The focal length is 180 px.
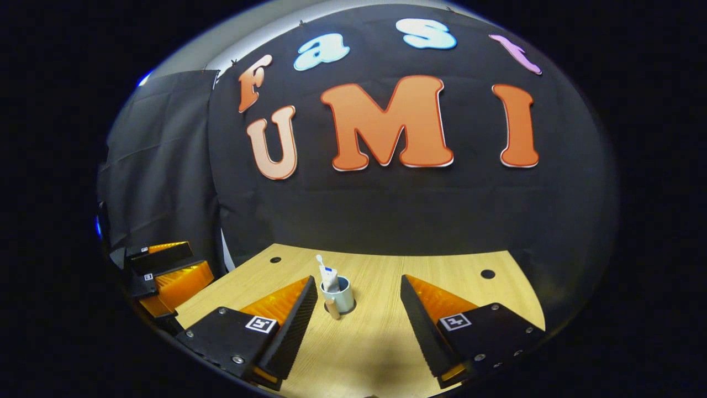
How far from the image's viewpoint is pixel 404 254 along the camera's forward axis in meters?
0.63

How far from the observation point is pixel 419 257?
61.7 centimetres

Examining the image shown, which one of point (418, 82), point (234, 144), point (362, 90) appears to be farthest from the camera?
point (234, 144)

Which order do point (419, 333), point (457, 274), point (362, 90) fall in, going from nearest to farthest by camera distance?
point (419, 333), point (362, 90), point (457, 274)

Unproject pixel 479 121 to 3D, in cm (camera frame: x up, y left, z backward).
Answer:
(25.0, -33.6, -34.1)

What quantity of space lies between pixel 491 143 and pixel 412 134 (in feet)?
0.77

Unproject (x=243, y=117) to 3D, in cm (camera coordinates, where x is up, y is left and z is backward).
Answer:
(42.6, 48.3, -57.3)

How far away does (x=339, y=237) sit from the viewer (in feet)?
2.18

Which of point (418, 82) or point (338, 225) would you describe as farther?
point (338, 225)

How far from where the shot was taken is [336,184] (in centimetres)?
56.4

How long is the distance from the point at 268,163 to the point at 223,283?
1.988 feet

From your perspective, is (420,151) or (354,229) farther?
(354,229)

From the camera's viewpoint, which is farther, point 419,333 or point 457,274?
point 457,274

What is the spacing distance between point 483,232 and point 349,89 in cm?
65.7

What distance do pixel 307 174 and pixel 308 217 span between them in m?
0.19

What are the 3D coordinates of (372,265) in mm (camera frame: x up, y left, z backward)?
(-259, -64, -625)

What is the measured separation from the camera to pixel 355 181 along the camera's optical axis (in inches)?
21.11

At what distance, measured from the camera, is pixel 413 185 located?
0.48 metres

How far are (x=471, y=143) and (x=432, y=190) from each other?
0.643ft

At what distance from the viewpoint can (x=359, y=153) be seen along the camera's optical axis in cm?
49.3

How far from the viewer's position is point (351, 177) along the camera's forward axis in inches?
21.11

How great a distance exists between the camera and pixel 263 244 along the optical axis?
81.9 centimetres

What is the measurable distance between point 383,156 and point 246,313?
481mm
